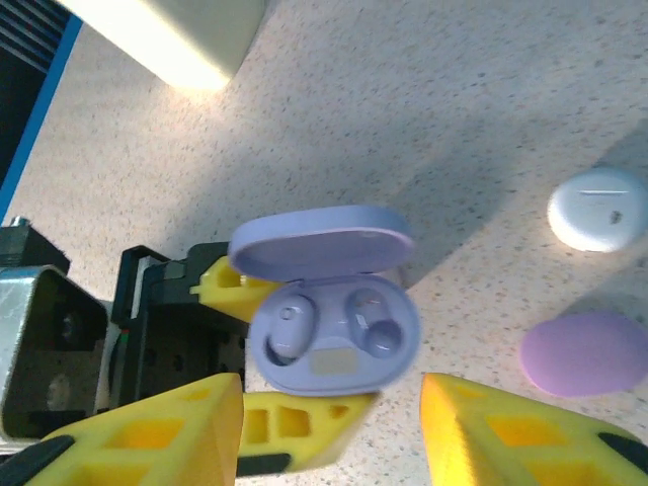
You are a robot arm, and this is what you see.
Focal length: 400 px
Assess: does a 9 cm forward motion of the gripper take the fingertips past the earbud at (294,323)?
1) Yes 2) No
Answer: 1) Yes
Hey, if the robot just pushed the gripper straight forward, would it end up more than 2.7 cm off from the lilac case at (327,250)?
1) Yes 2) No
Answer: 2) No
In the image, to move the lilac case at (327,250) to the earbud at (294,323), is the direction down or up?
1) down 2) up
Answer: 1) down
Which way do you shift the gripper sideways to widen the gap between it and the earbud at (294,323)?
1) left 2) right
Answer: 2) right
